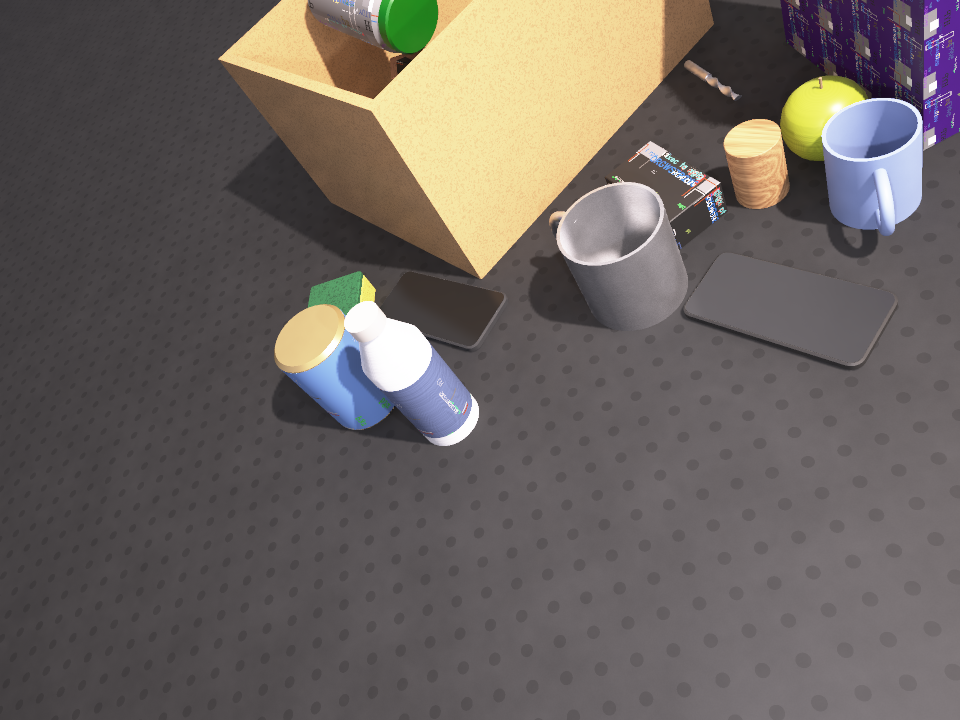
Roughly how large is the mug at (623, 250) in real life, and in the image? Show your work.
Real size ≈ 12.7 cm
Opposite edges: (593, 190), (659, 322)
Size in the image = √((659 - 593)² + (322 - 190)²) = 148 px
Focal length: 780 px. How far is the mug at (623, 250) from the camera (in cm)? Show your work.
Depth = focal length × real size / size in the image = 780 × 12.7 / 148 = 66.9 cm
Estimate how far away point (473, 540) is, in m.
0.63
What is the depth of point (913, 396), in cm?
54.4
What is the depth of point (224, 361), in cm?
89.9
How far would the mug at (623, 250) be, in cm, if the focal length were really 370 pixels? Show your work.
Depth = focal length × real size / size in the image = 370 × 12.7 / 148 = 31.8 cm
